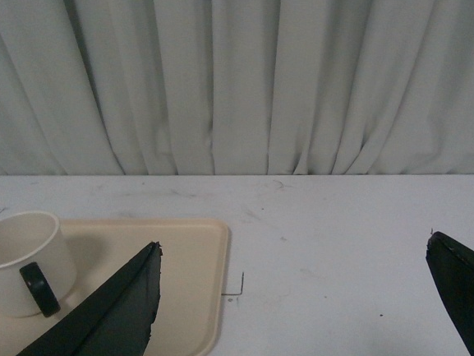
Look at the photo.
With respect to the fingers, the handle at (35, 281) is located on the left.
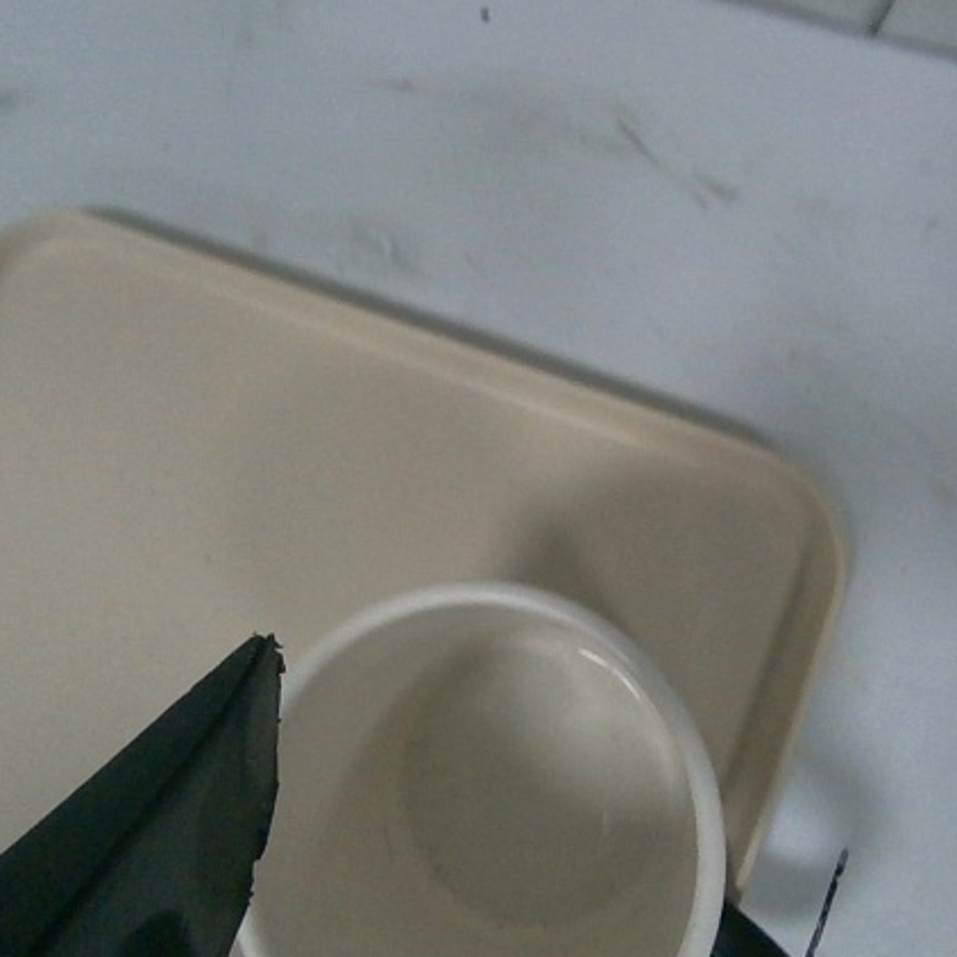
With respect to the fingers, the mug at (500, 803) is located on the left.
